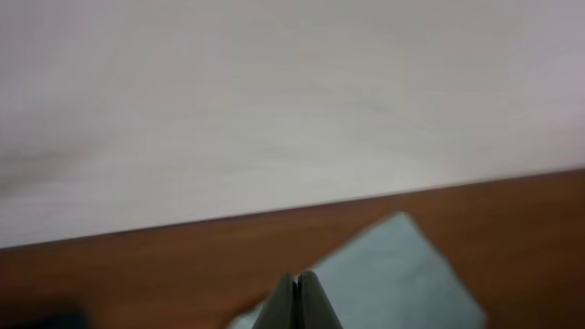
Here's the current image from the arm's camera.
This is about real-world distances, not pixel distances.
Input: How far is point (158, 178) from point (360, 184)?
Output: 23.9 cm.
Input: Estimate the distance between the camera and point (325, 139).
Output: 34.2 cm.
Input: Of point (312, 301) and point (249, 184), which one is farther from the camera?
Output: Point (249, 184).
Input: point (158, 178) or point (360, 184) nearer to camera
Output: Point (158, 178).
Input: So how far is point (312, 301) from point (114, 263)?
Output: 39.4 cm.
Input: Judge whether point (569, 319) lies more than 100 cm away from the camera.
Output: No.
